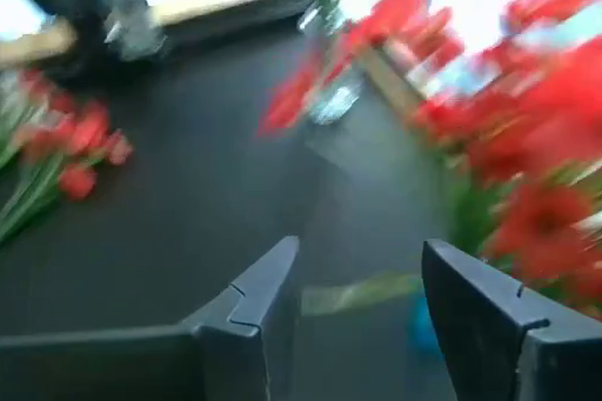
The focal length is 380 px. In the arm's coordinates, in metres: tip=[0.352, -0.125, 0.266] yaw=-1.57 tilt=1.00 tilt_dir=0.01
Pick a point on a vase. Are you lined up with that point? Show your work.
Vase: pixel (334, 95)
Going straight down, the gripper lands at: (357, 399)
Gap right in the picture ≈ -0.021 m
Gap up in the picture ≈ 0.319 m
Picture right, in the arm's axes = (cos(yaw), sin(yaw)) = (cos(-1.57), sin(-1.57)) = (0.001, -1.000)
Picture up, in the arm's axes = (-sin(yaw), cos(yaw)) = (1.000, 0.001)
Move = gap right × picture right + gap up × picture up = -0.021 × (0.001, -1.000) + 0.319 × (1.000, 0.001) = (0.319, 0.021) m
Goal = tip + move = (0.352, -0.125) + (0.319, 0.021) = (0.671, -0.104) m
Distance to move = √(0.319² + 0.021²) = 0.320 m
Lined up (within 0.02 m)? 0.320 ≥ 0.02, so no
